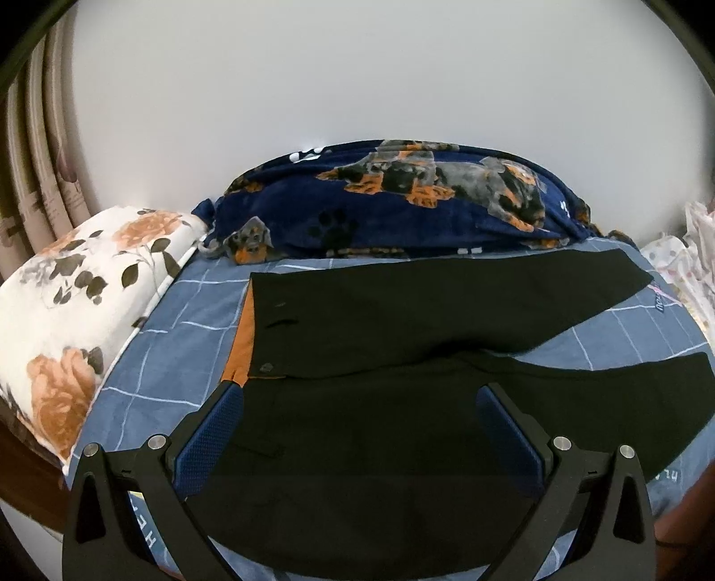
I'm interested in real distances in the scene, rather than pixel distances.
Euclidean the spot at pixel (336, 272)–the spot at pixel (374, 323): 0.128 m
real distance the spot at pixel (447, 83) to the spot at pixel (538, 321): 0.487 m
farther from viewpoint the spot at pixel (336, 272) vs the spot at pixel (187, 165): The spot at pixel (187, 165)
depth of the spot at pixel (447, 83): 0.409 m
